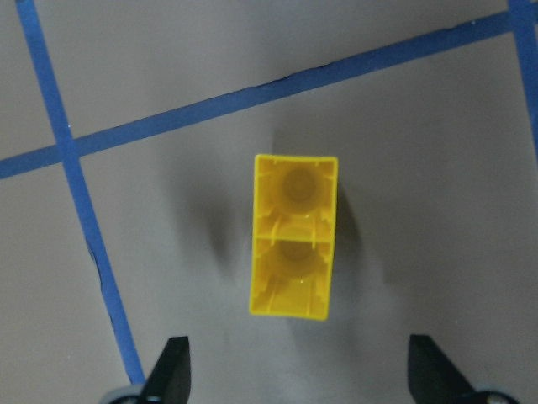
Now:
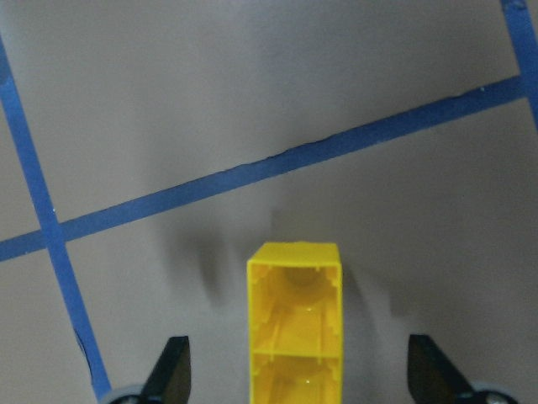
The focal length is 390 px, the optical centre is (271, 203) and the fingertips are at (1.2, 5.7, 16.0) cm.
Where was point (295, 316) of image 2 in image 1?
[292, 221]
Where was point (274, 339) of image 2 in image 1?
[274, 230]
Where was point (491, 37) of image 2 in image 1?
out of view
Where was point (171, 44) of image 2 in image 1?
out of view
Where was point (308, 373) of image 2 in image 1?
[301, 275]
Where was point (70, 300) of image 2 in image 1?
[83, 212]
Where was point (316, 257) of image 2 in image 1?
[315, 157]
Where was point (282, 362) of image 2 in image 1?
[279, 261]
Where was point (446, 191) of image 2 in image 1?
[434, 118]
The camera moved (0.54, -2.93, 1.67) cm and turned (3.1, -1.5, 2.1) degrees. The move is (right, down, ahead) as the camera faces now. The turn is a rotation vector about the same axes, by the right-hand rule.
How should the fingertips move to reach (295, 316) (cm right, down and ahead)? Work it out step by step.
Match in image 1: (292, 221)
Lens distortion: small
With the camera's turn undone = (292, 221) rotated by (-3.1, 1.5, -2.1) degrees = (303, 241)
Shift in y = 241 - 316 = -75 px
Pixels from centre = 241 - 203 = 38 px
Depth = (focal length × move down - pixels from centre × move ahead) / shift = (390 × (-2.93) - 38 × 1.67) / (-75) = (-1142.7 - 63.46) / (-75) = -1206.16 / (-75) = 16.1 cm
Right of the camera = (x - centre x) × depth / focal length = (295 - 271) × 16.1 / 390 = 1.0 cm
Down from the camera = (y - centre y) × depth / focal length = (316 - 203) × 16.1 / 390 = 4.7 cm
Offset = (right, down, depth) - fingertips = (1.0, 4.7, 16.1) - (1.2, 5.7, 16.0) = (-0.2, -1.0, 0.1) cm
Between the fingers? maybe
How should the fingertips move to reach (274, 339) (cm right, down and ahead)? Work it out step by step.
Match in image 1: (274, 230)
Lens distortion: small
With the camera's turn undone = (274, 230) rotated by (-3.1, 1.5, -2.1) degrees = (286, 251)
Shift in y = 251 - 339 = -88 px
Pixels from centre = 251 - 203 = 48 px
Depth = (focal length × move down - pixels from centre × move ahead) / shift = (390 × (-2.93) - 48 × 1.67) / (-88) = (-1142.7 - 80.16) / (-88) = -1222.86 / (-88) = 13.9 cm
Right of the camera = (x - centre x) × depth / focal length = (274 - 271) × 13.9 / 390 = 0.1 cm
Down from the camera = (y - centre y) × depth / focal length = (339 - 203) × 13.9 / 390 = 4.8 cm
Offset = (right, down, depth) - fingertips = (0.1, 4.8, 13.9) - (1.2, 5.7, 16.0) = (-1.1, -0.9, -2.1) cm
Between the fingers? maybe
